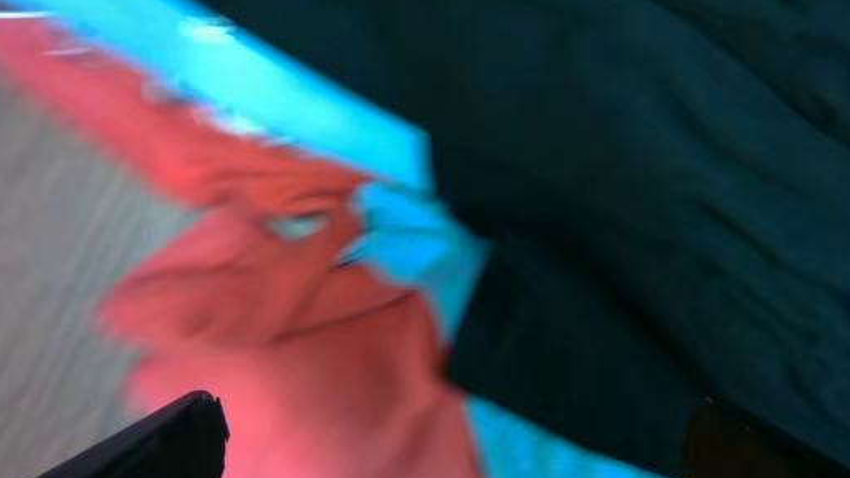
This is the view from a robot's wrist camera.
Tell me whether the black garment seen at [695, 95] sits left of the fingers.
no
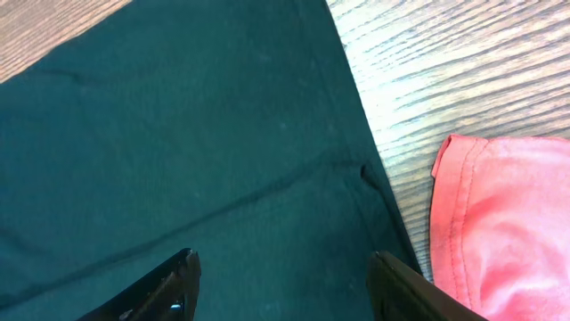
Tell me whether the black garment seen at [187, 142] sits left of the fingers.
yes
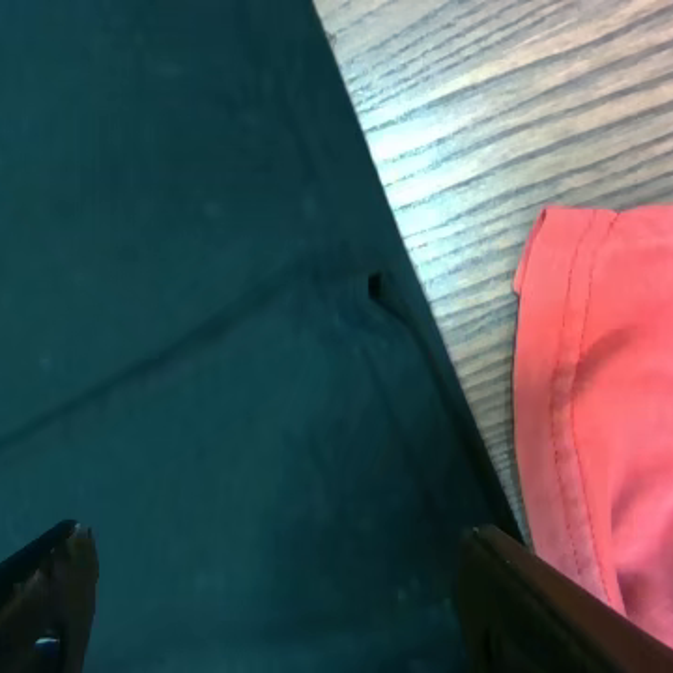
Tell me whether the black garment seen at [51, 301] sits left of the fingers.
yes
